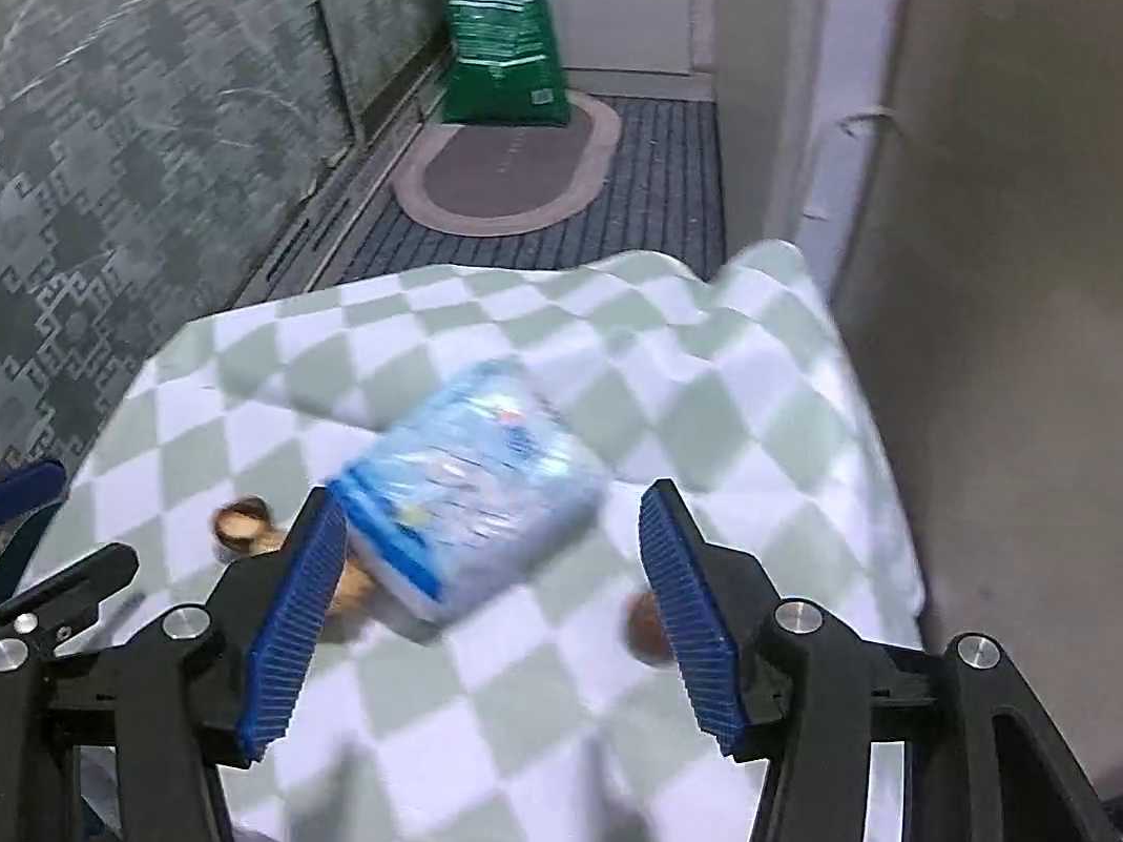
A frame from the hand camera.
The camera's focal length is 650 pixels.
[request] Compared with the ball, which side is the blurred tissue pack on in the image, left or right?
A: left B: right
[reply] A
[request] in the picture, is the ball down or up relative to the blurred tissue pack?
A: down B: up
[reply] A
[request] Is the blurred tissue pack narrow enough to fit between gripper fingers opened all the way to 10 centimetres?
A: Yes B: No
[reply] A
